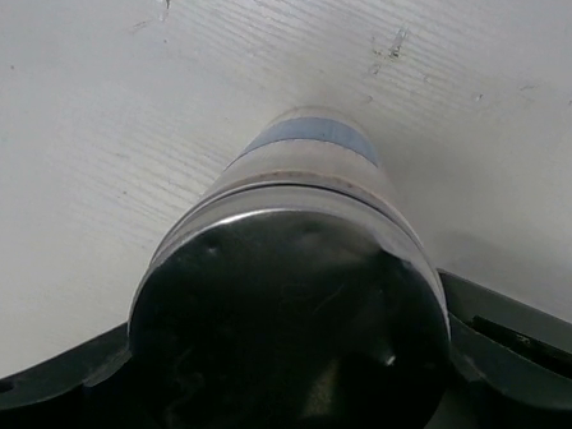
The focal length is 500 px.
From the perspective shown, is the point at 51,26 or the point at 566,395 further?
the point at 51,26

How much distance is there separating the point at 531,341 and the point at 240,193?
0.156 m

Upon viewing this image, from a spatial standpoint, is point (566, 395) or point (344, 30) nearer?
point (566, 395)

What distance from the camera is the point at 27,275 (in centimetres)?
25.1

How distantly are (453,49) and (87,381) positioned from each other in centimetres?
18.9

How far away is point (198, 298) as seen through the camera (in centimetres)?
8.3

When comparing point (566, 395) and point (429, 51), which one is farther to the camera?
point (429, 51)

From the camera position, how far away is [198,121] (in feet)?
0.734

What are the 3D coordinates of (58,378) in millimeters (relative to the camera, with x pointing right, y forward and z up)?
(-36, 80, -26)

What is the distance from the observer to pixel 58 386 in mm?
76

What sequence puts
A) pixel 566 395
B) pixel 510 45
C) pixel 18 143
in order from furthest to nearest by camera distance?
pixel 18 143, pixel 510 45, pixel 566 395

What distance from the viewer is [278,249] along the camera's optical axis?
0.079 meters

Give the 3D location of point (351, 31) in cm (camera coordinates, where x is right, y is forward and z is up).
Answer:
(2.7, 20.8, 7.6)

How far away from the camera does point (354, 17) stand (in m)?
0.207

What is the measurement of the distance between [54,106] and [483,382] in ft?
0.701

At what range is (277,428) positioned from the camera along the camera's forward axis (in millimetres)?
89

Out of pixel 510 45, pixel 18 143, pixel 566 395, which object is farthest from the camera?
pixel 18 143

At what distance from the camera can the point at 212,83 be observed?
21.8cm

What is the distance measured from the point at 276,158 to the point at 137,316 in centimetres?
4.9

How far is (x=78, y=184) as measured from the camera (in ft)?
0.774

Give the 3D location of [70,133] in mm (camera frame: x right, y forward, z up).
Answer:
(-95, 229, 36)

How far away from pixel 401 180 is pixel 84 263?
0.512ft

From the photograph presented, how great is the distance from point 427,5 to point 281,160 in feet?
0.427
